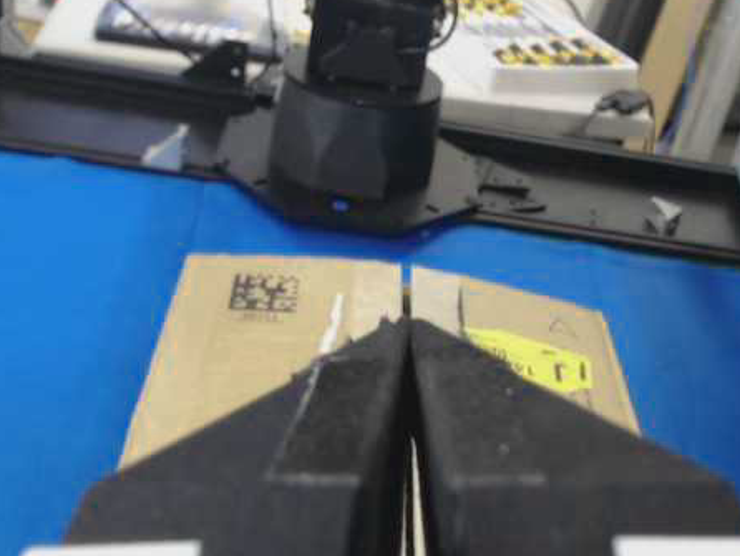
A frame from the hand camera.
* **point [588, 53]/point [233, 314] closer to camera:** point [233, 314]
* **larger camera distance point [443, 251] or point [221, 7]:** point [221, 7]
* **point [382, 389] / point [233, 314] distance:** 37 cm
